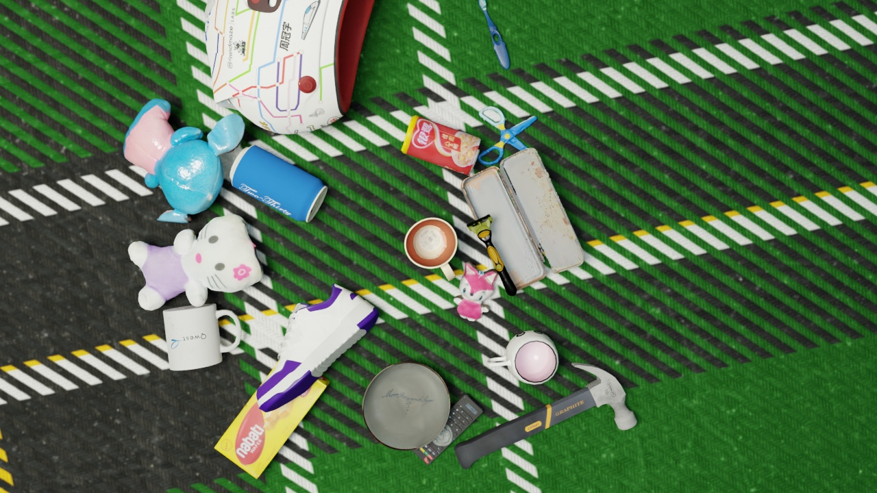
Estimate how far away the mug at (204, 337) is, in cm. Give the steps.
Endpoints: (165, 337), (241, 337)
Real size ≈ 12.8 cm
Size in the image = 241 - 165 = 76 px
Focal length ≈ 630 px
Distance = focal length · real size / size in the image = 630 · 12.8 / 76 = 106.1 cm
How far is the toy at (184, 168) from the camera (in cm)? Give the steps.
Endpoints: (165, 100), (165, 221)
Real size ≈ 19.8 cm
Size in the image = 221 - 100 = 121 px
Distance = focal length · real size / size in the image = 630 · 19.8 / 121 = 103.1 cm
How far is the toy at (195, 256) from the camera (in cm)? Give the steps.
Endpoints: (138, 301), (261, 264)
Real size ≈ 21.4 cm
Size in the image = √((261 - 138)² + (301 - 264)²) = 128 px
Distance = focal length · real size / size in the image = 630 · 21.4 / 128 = 105.3 cm
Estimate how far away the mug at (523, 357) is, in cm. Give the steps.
Endpoints: (507, 345), (556, 371)
Real size ≈ 9.6 cm
Size in the image = √((556 - 507)² + (371 - 345)²) = 55 px
Distance = focal length · real size / size in the image = 630 · 9.6 / 55 = 110.0 cm
